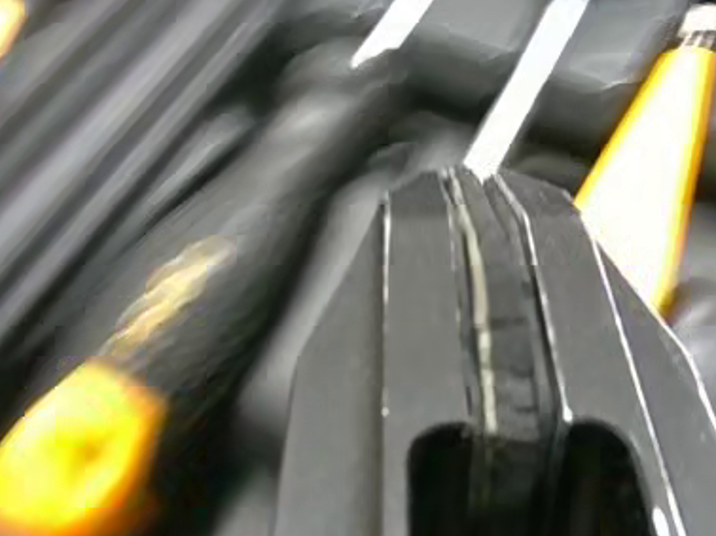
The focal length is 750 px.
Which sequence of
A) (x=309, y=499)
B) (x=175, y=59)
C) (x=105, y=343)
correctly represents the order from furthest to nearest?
(x=175, y=59) > (x=105, y=343) > (x=309, y=499)

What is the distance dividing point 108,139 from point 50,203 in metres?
0.014

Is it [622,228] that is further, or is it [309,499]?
[622,228]

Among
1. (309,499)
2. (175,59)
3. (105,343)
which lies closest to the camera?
(309,499)

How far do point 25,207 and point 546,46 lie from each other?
89mm

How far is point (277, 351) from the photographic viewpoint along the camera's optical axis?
4.11 inches

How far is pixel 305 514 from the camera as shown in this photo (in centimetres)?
5.5

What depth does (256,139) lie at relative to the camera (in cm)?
12.5

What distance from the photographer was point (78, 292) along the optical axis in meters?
0.113

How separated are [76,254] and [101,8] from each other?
0.171 feet

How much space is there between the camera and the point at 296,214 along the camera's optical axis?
11.6cm

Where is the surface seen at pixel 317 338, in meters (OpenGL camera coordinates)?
(-0.003, -0.006, -0.066)

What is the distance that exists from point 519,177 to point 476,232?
1.6cm

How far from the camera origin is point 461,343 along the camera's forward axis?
0.062m

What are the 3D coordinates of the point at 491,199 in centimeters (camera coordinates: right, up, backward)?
(1.4, 0.7, -7.7)

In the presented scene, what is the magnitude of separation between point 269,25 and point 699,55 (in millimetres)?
76

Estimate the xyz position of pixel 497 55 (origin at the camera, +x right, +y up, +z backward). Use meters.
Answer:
(0.024, 0.037, -0.129)

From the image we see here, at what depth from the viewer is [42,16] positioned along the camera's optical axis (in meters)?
0.146

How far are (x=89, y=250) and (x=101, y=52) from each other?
0.040m

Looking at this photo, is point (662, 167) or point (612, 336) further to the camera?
point (662, 167)

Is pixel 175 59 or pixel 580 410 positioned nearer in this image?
pixel 580 410

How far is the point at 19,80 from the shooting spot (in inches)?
5.24

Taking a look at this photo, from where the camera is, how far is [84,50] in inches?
5.31
